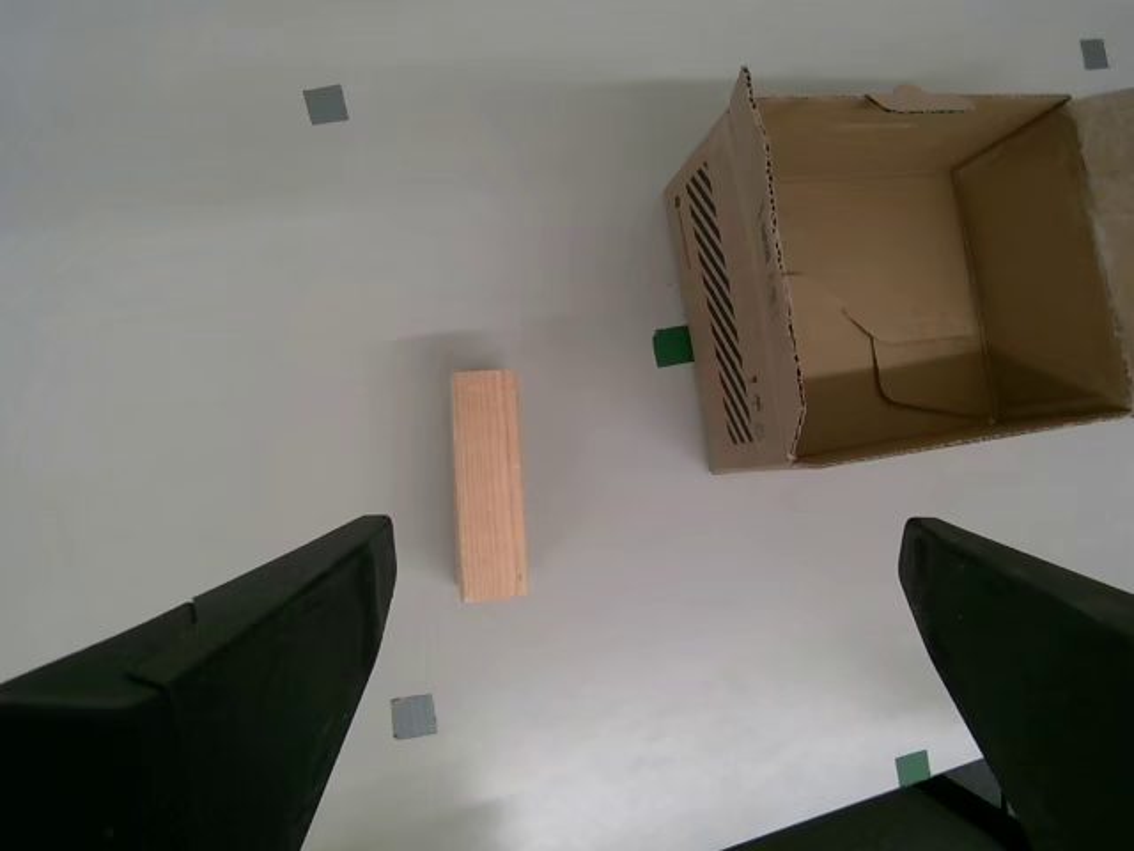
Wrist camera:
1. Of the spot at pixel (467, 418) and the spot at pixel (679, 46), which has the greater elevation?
the spot at pixel (467, 418)
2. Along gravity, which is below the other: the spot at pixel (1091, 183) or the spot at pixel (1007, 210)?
the spot at pixel (1007, 210)
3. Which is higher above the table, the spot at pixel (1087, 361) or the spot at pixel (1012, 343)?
the spot at pixel (1087, 361)
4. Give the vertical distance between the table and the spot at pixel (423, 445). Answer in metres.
0.000 m
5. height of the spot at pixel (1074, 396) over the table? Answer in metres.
0.065 m
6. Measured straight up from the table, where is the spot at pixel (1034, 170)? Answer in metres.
0.070 m
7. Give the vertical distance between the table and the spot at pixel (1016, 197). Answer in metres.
0.053 m
